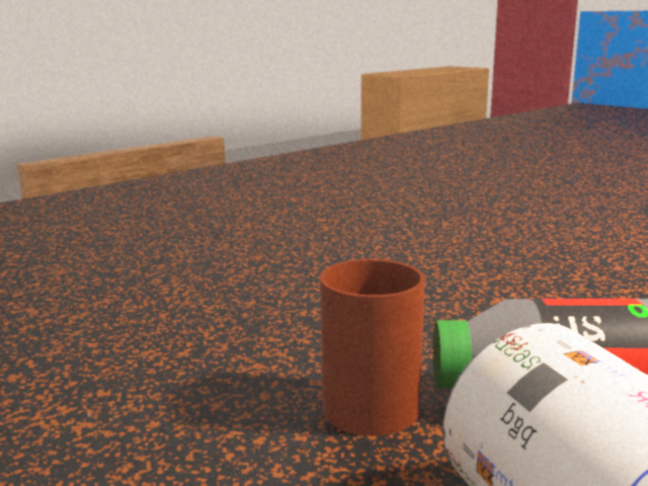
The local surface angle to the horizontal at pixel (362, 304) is 90°.
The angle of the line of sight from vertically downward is 72°.
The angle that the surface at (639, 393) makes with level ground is 1°.
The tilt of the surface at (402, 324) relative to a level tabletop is 90°.
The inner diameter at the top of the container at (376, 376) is 1.6 inches.
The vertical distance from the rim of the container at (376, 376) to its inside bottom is 2.4 inches.
